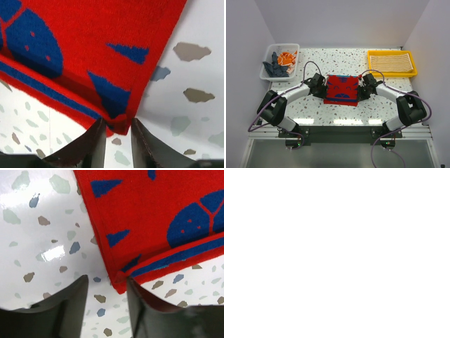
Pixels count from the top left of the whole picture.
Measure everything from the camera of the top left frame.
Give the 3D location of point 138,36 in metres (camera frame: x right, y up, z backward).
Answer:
(0.017, 0.029, -0.125)

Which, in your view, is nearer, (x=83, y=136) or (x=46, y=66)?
(x=83, y=136)

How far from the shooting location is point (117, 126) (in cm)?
16.2

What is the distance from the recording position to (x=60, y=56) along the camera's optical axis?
15.6cm

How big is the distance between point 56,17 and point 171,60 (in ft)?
0.274

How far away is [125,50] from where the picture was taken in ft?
0.435

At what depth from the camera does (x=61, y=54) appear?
0.155m

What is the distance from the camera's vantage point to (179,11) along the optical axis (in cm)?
10.9

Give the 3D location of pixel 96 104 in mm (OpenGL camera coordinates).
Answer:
(-13, -17, -164)

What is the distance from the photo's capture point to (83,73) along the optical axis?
0.155 m

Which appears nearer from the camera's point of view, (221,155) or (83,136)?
(83,136)

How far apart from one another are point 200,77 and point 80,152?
8.7 cm

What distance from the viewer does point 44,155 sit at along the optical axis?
25.2 cm

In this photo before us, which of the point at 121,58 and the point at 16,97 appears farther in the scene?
the point at 16,97

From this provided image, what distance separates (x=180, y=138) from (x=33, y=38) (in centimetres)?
13.8

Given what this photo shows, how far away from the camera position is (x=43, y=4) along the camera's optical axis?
141 millimetres

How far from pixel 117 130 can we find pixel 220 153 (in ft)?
0.268
